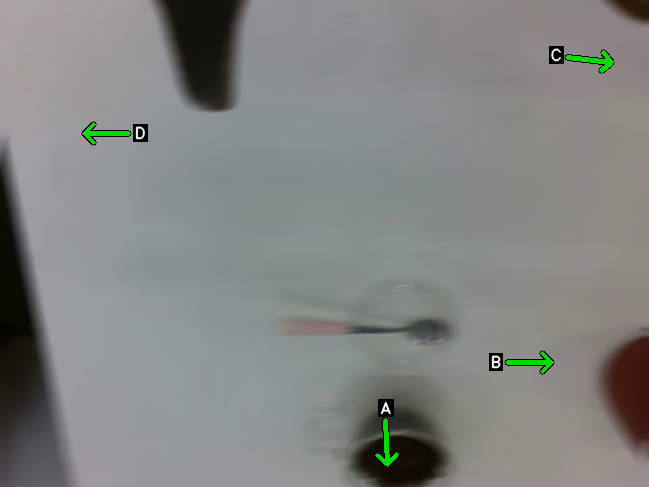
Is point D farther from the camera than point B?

no

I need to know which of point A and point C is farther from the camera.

point A

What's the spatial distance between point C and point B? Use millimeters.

249

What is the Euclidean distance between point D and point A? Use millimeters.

348

